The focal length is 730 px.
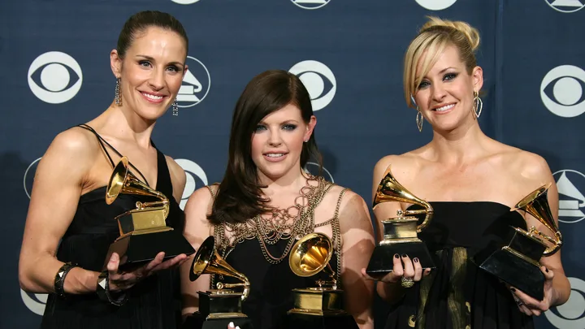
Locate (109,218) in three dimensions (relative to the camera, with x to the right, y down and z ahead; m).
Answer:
(-0.67, 0.20, 2.70)

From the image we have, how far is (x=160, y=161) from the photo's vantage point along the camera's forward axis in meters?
3.04

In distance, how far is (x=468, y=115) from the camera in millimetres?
2865

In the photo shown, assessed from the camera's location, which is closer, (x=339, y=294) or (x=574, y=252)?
(x=339, y=294)

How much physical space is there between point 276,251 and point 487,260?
2.73 feet

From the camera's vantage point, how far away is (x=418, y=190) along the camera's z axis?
2846mm

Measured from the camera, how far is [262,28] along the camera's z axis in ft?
12.6

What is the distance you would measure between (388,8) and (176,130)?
4.19ft

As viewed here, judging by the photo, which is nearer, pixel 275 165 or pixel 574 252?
pixel 275 165

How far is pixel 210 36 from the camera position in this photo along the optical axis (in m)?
3.81

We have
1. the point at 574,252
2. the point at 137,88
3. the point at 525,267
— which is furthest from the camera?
the point at 574,252

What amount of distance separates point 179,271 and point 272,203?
48 cm

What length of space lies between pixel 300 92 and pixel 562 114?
63.7 inches

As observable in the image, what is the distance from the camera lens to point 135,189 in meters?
2.46

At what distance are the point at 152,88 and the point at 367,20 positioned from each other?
1.44 metres

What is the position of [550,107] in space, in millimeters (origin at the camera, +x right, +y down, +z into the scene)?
(1338, -295, 3811)

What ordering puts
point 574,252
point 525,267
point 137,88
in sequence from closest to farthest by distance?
point 525,267, point 137,88, point 574,252

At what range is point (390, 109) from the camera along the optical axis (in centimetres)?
383

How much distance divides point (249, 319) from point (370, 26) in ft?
6.35

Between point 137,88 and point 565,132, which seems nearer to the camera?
point 137,88

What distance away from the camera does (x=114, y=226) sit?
8.88ft

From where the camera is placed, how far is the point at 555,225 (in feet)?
8.14

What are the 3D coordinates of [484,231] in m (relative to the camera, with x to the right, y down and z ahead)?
(0.70, 0.24, 2.66)
